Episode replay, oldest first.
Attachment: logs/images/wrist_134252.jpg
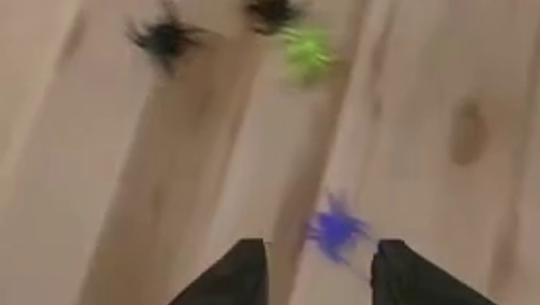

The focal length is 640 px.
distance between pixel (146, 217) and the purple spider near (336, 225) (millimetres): 86
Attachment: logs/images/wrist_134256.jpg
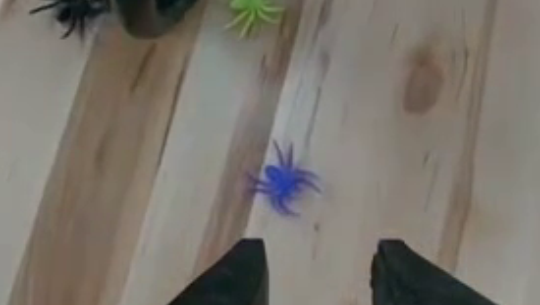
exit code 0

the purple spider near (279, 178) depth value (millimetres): 288
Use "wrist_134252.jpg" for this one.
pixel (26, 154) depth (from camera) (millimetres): 278
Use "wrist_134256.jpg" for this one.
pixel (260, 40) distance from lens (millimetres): 300
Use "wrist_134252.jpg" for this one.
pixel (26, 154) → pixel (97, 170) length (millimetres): 31
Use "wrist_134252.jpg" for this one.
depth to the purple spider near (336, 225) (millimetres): 293
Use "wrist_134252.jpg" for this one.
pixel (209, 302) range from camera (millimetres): 79
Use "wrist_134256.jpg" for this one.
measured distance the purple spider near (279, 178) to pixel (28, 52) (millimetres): 125
